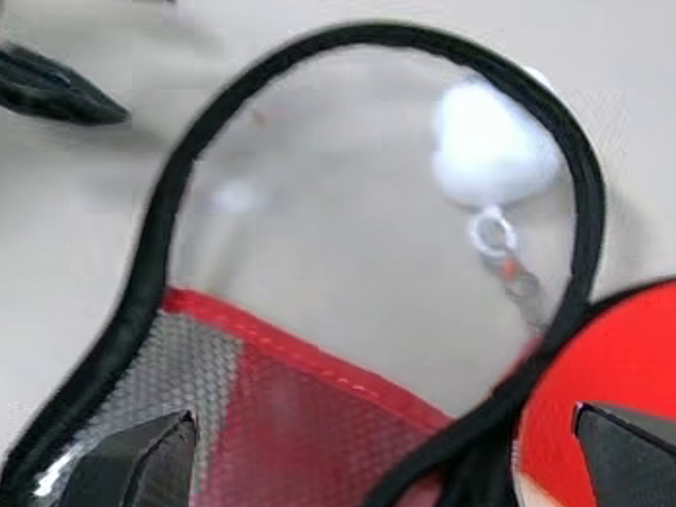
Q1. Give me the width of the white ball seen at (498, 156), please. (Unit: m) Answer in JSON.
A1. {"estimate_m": 0.057}

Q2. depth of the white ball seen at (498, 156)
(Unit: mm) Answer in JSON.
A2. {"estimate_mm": 322}

